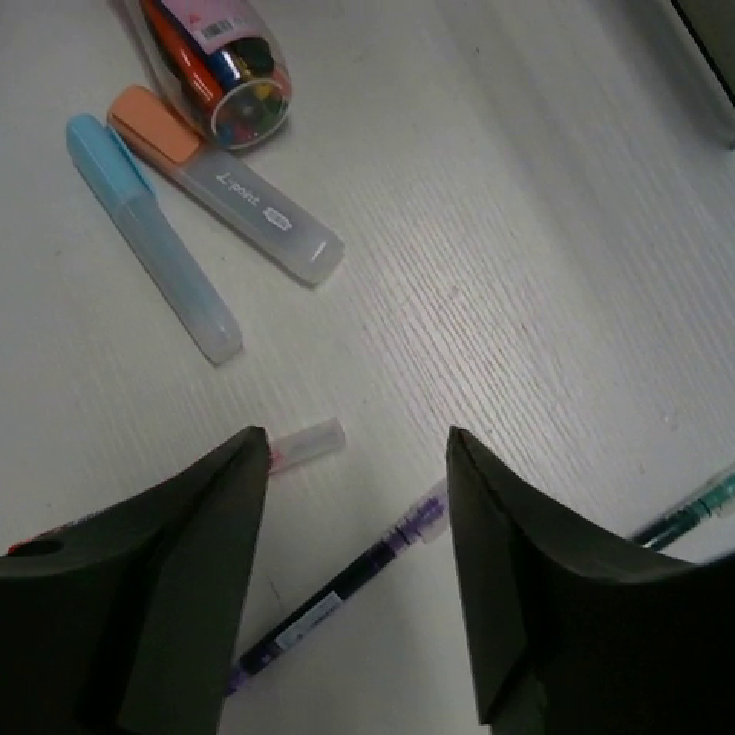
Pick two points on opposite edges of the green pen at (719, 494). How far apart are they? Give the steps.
Actual size: about 1.6 cm
Edge pixels: (709, 479), (732, 512)
Apparent size = sqrt((732 - 709)^2 + (512 - 479)^2) = 40 px
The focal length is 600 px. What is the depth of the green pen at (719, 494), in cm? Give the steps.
Distance from the camera = focal length * actual size / apparent size = 600 * 1.6 / 40 = 24.0 cm
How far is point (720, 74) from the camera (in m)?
0.26
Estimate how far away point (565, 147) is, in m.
0.26
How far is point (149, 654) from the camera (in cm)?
8.0
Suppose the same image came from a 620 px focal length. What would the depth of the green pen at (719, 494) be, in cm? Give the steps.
Distance from the camera = focal length * actual size / apparent size = 620 * 1.6 / 40 = 24.8 cm
